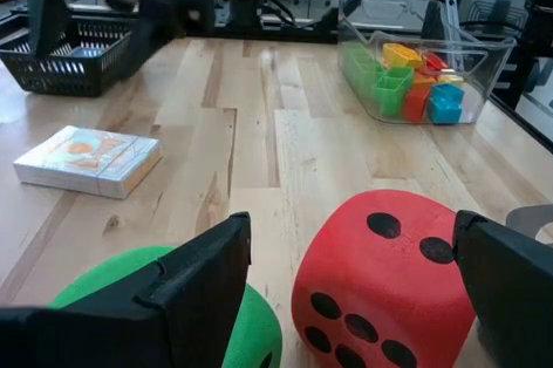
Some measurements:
Along the gripper's forward direction, how far do the fingertips have left to the red die seen at [383, 311]? Measure in centimetres. Digits only.
=> 2.9
Give the horizontal offset in the image from the fingertips to the red die seen at [383, 311]. Measure in centimetres. Digits only. Count right as positive.
=> +1.6
